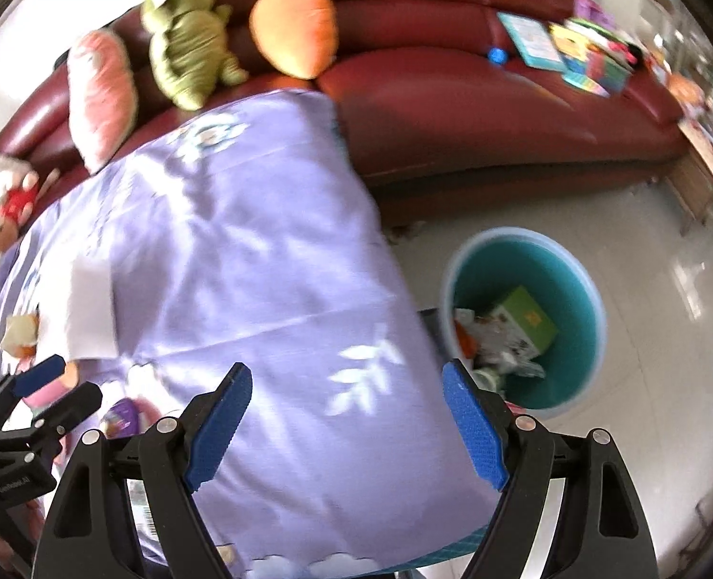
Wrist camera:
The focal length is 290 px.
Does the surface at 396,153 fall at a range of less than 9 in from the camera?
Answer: no
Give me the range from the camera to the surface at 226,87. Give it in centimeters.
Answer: approx. 62 cm
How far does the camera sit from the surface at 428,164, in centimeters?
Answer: approx. 54 cm
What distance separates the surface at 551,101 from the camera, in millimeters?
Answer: approx. 530 mm
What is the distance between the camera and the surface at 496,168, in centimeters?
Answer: approx. 60 cm
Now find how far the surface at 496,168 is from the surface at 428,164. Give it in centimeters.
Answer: approx. 21 cm
